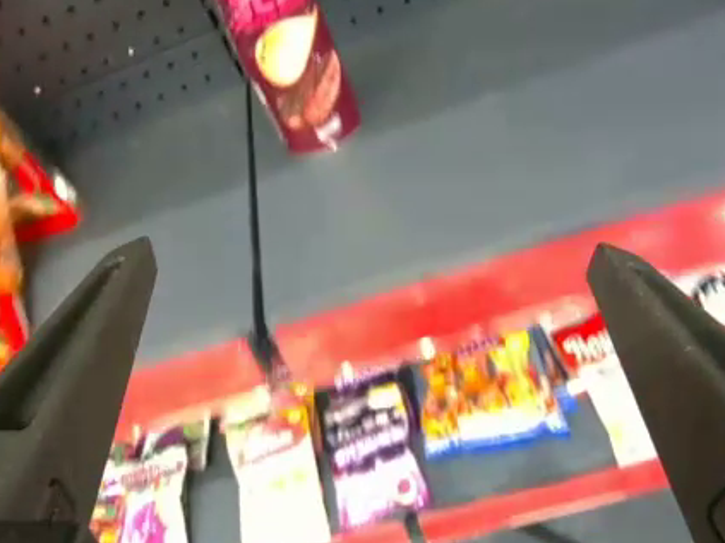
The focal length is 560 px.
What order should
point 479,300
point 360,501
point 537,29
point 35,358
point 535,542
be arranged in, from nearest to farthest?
point 35,358, point 479,300, point 537,29, point 360,501, point 535,542

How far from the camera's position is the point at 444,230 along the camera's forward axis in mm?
334

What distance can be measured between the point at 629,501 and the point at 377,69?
82.8 cm

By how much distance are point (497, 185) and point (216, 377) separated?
0.21m

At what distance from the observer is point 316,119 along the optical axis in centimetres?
39.7

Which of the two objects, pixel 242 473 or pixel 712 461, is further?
pixel 242 473

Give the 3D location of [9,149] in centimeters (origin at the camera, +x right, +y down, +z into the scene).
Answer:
(-29.9, -10.3, 46.0)

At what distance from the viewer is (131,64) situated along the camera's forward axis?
0.51m

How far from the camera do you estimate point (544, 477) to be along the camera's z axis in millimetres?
619

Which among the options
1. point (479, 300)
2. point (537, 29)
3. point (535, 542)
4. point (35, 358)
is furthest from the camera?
point (535, 542)

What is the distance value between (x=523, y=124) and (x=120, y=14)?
1.170 ft

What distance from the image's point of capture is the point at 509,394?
654 millimetres

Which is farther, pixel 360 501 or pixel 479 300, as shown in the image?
pixel 360 501

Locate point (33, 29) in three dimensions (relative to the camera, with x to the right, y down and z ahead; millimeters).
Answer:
(-289, -212, 480)

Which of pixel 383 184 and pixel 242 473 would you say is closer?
pixel 383 184

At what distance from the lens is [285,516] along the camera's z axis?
2.170 ft

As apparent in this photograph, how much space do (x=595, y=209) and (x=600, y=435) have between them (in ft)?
1.32

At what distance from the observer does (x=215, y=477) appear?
2.434 ft

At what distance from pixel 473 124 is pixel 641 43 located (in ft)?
0.40

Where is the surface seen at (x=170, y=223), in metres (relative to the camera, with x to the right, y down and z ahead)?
(-0.147, -0.036, 0.422)

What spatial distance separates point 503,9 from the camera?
1.524 ft

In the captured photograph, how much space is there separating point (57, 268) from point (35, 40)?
0.21 m

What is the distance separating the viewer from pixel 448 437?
0.65 meters
